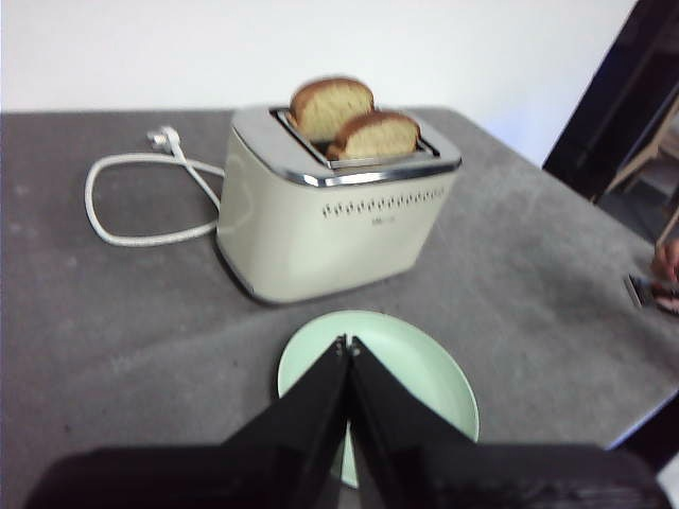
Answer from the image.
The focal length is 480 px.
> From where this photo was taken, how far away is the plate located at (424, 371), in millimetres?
About 513 mm.
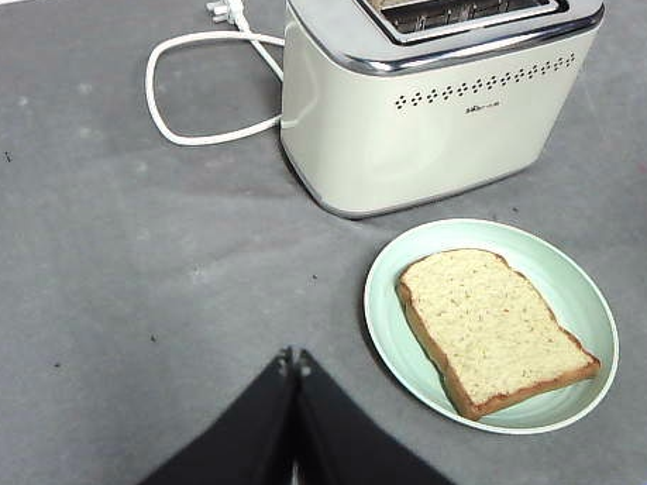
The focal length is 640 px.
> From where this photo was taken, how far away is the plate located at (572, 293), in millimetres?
About 548 mm.
